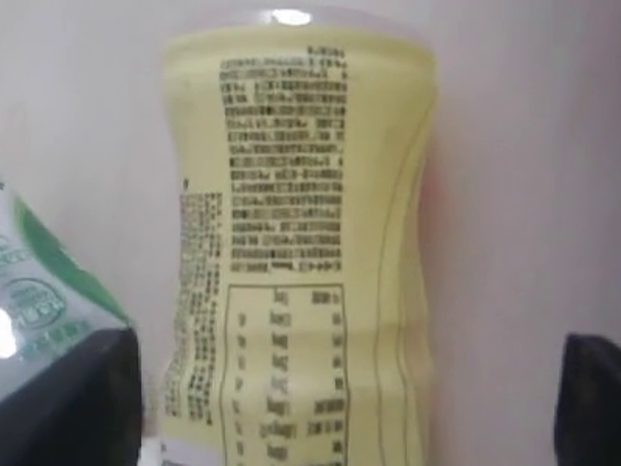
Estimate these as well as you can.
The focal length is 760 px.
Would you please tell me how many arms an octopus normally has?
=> An octopus normally has eight arms.
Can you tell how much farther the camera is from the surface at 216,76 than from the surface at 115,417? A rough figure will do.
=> 5 centimetres.
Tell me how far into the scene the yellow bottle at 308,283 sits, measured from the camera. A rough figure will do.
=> 16 centimetres.
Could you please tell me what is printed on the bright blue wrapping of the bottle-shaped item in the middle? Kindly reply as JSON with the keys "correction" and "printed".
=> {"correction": "The wrapping is pale yellow, not bright blue.", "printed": "Lines of small dark text and a boxed table"}
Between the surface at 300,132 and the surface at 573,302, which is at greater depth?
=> The surface at 573,302.
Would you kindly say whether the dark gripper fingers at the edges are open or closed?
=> Open, spread apart
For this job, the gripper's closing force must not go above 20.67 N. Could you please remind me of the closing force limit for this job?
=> The closing force limit is 20.67 N.
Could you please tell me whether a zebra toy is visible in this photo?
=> No, there is no zebra toy in view.
